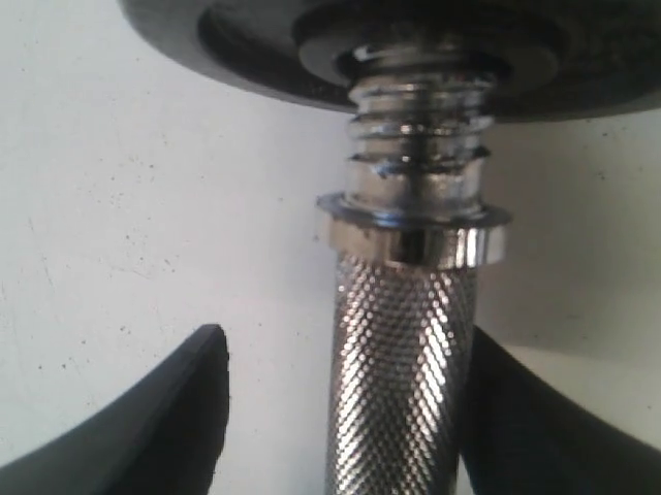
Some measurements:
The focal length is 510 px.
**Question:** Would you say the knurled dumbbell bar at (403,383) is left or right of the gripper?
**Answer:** Right

